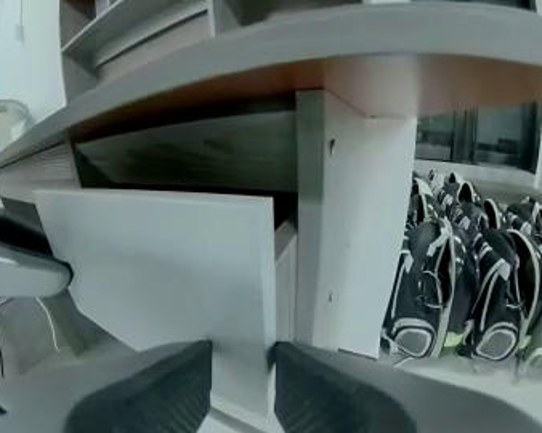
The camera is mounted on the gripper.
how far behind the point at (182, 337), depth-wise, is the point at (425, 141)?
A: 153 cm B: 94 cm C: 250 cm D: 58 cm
C
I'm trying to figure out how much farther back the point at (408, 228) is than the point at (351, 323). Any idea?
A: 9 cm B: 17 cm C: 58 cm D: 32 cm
D
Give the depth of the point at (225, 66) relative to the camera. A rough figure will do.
6 cm
